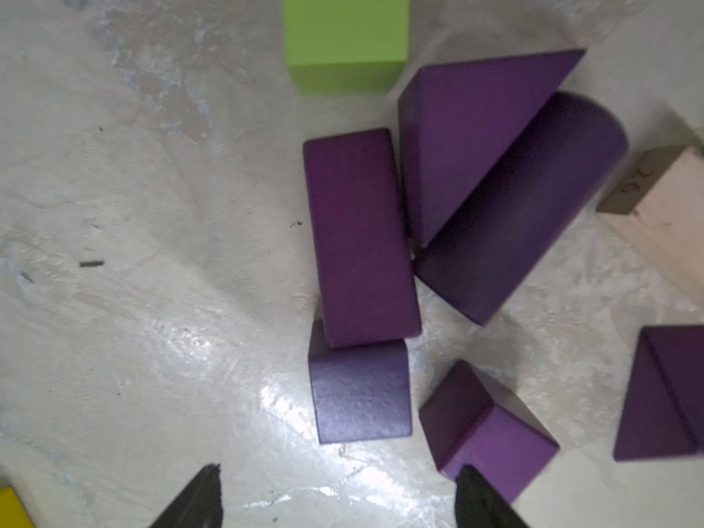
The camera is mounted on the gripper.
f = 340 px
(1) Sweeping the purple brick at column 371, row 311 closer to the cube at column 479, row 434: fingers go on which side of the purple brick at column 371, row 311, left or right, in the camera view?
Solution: Left
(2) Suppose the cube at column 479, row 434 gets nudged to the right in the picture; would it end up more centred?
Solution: No
